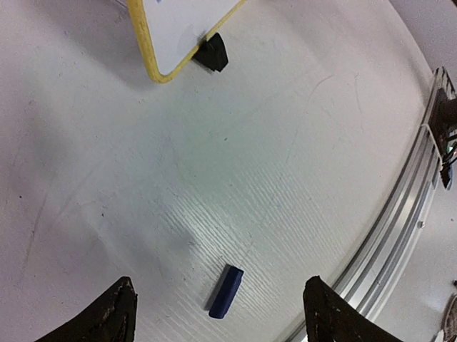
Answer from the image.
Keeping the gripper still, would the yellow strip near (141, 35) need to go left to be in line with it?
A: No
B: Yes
A
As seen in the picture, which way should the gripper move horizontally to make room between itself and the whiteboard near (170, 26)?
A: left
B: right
B
